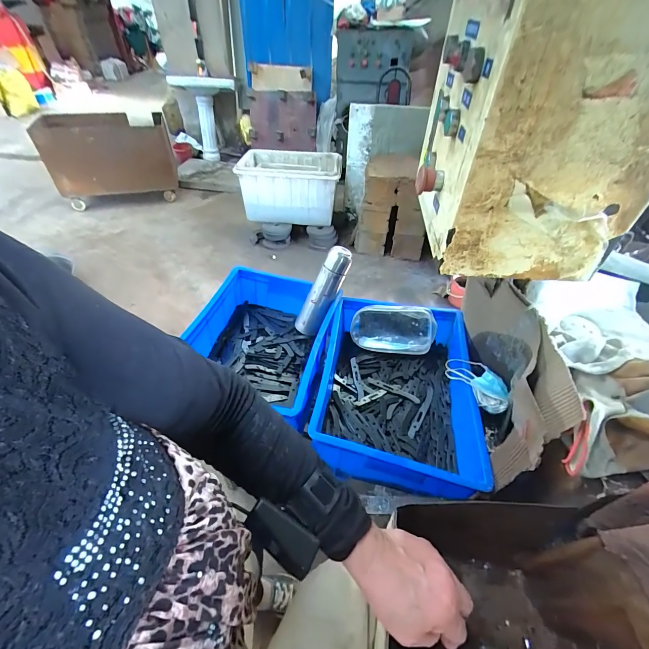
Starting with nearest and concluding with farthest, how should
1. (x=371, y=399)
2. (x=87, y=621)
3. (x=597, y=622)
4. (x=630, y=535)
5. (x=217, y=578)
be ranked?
(x=87, y=621) → (x=217, y=578) → (x=630, y=535) → (x=597, y=622) → (x=371, y=399)

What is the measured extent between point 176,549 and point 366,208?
206.1 cm

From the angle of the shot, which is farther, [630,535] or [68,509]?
[630,535]

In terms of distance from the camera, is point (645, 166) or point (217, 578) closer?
point (217, 578)

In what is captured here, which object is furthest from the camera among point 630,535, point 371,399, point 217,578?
point 371,399

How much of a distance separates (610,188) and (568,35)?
16.1cm

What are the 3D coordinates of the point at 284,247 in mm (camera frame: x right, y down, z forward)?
(-284, -548, 2301)

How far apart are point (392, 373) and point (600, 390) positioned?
39.5 cm

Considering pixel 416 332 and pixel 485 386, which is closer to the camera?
pixel 485 386

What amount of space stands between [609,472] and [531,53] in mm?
439

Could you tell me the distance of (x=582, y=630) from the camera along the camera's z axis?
38.8cm

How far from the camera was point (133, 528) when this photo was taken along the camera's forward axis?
0.569 feet

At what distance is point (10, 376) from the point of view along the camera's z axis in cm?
15.1

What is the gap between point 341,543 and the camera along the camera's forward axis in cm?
30.4

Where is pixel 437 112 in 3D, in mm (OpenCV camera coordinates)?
(168, -315, 478)

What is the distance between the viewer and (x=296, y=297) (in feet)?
2.887

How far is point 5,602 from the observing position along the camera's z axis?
0.126 meters

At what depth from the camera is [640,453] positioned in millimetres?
376

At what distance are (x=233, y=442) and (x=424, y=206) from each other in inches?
16.50

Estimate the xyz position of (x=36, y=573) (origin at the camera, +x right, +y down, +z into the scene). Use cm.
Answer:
(-12.3, 10.6, 13.7)

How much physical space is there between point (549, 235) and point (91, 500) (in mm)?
489

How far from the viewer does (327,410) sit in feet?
2.265

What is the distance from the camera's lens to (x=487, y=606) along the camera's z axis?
472mm
